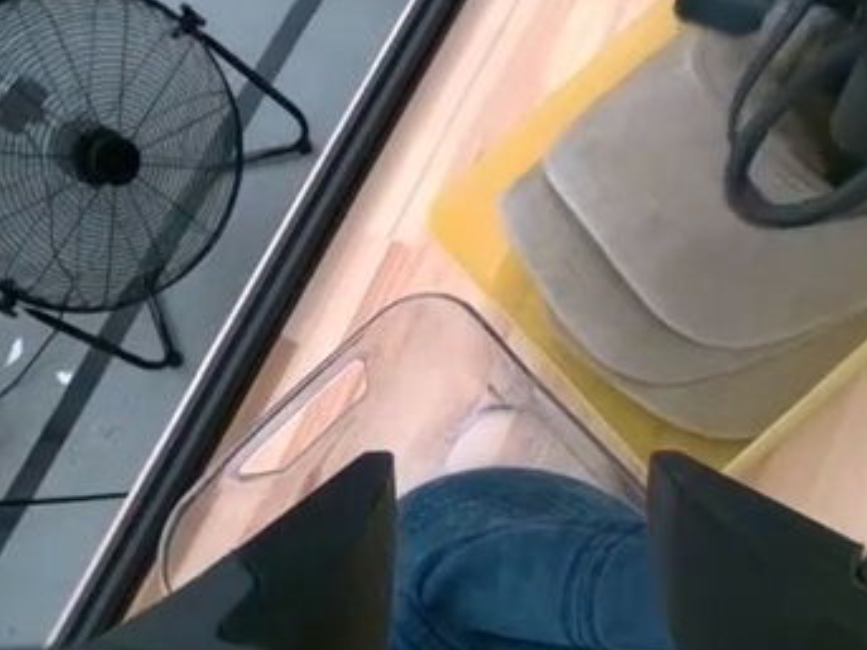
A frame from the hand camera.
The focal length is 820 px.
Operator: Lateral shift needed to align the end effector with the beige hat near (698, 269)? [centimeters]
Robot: right by 9
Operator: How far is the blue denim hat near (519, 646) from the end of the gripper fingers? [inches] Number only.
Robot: 8
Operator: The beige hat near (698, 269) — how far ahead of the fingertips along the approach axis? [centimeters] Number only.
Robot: 22
